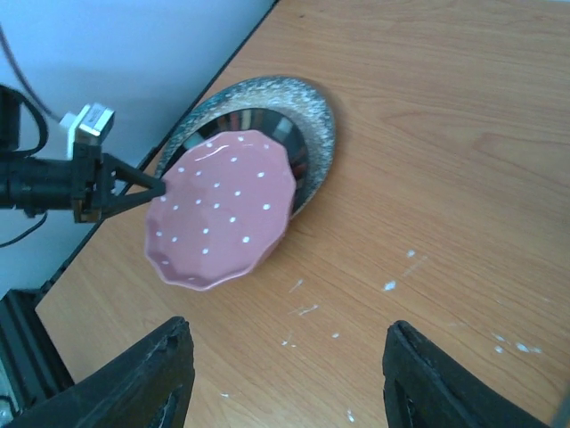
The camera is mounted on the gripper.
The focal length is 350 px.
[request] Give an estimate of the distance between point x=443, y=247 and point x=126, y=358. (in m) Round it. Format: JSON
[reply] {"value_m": 0.32}
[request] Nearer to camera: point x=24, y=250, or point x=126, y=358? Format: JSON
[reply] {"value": "point x=126, y=358"}
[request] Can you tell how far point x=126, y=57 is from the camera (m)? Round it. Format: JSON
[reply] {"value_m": 0.55}
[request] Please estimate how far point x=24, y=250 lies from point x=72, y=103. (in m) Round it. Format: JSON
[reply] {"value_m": 0.25}
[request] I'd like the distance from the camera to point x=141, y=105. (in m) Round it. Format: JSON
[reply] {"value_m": 0.60}
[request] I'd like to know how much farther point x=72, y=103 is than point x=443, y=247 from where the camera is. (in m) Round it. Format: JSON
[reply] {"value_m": 0.19}
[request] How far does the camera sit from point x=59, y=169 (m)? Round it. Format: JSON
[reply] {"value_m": 0.37}
